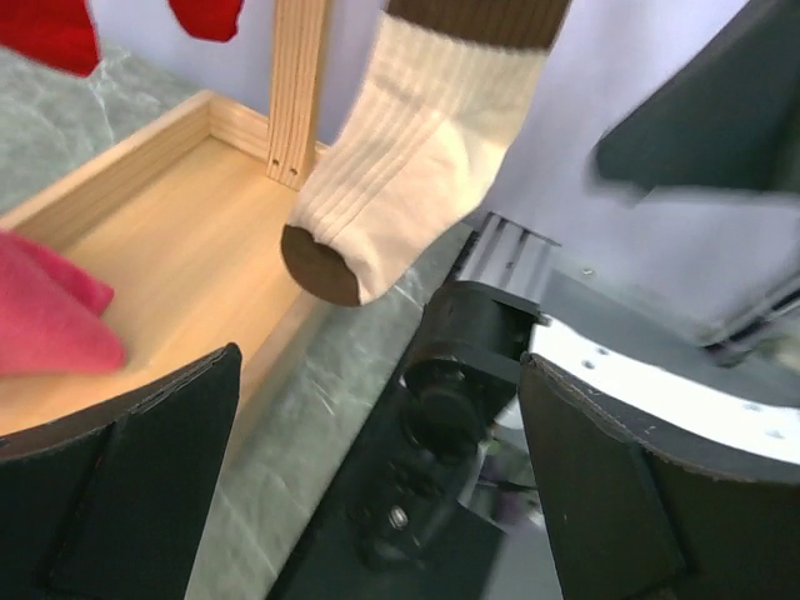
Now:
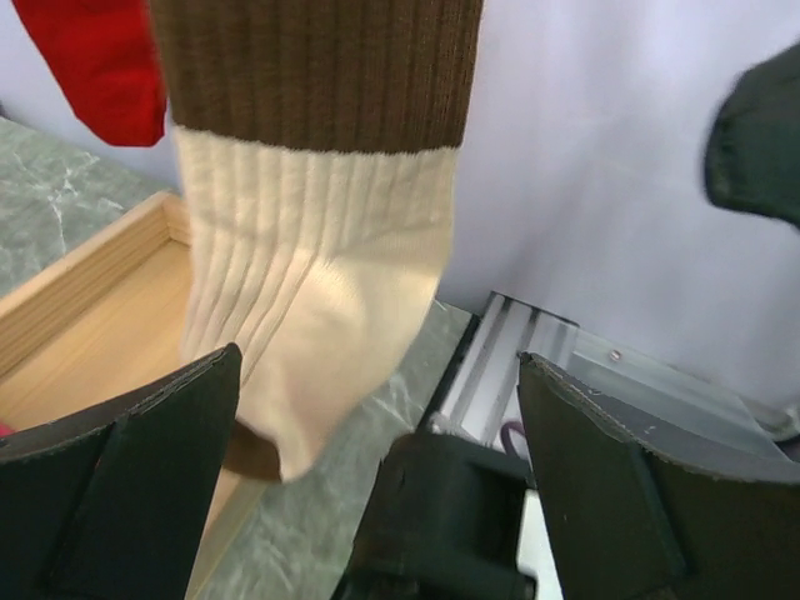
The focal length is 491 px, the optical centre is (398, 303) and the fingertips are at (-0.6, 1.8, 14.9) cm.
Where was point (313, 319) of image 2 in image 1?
[431, 163]
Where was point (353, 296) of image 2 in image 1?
[460, 149]
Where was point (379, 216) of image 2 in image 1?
[487, 96]
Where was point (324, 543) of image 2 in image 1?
[356, 385]
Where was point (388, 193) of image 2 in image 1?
[498, 79]
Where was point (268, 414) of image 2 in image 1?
[363, 246]
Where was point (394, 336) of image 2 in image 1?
[478, 183]
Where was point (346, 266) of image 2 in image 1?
[460, 128]
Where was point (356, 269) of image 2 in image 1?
[465, 131]
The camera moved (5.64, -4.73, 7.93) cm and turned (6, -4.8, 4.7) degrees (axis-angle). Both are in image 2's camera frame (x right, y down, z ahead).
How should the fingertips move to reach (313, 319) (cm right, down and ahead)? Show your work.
Match in image 1: (431, 163)
Lens distortion: small
Without the rotation = (431, 163) rotated by (-6, 4.8, -4.7) degrees = (462, 212)
Disparity in x = 462 − 313 = 149 px
Pixels from centre = 462 − 398 = 64 px
Depth = (focal length × move right − pixels from centre × move ahead) ÷ disparity = (491 × 5.64 − 64 × 7.93) ÷ 149 = (2769.24 − 507.52) ÷ 149 = 2261.72 ÷ 149 = 15.2 cm
Right of the camera = (x − centre x) × depth ÷ focal length = (313 − 398) × 15.2 ÷ 491 = -2.6 cm
Down from the camera = (y − centre y) × depth ÷ focal length = (319 − 303) × 15.2 ÷ 491 = 0.5 cm
Offset = (right, down, depth) − fingertips = (-2.6, 0.5, 15.2) − (-0.6, 1.8, 14.9) = (-2.0, -1.3, 0.3) cm
Is that point where the fingertips would close? maybe
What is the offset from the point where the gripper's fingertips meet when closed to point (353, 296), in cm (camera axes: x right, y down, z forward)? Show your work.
Match in image 1: (460, 149)
Lens distortion: small
Without the rotation = (460, 149) rotated by (-6, 4.8, -4.7) degrees = (489, 196)
Disparity in x = 489 − 353 = 136 px
Pixels from centre = 489 − 398 = 91 px
Depth = (focal length × move right − pixels from centre × move ahead) ÷ disparity = (491 × 5.64 − 91 × 7.93) ÷ 136 = (2769.24 − 721.63) ÷ 136 = 2047.61 ÷ 136 = 15.1 cm
Right of the camera = (x − centre x) × depth ÷ focal length = (353 − 398) × 15.1 ÷ 491 = -1.4 cm
Down from the camera = (y − centre y) × depth ÷ focal length = (296 − 303) × 15.1 ÷ 491 = -0.2 cm
Offset = (right, down, depth) − fingertips = (-1.4, -0.2, 15.1) − (-0.6, 1.8, 14.9) = (-0.8, -2.0, 0.2) cm
Is that point where the fingertips would close? no
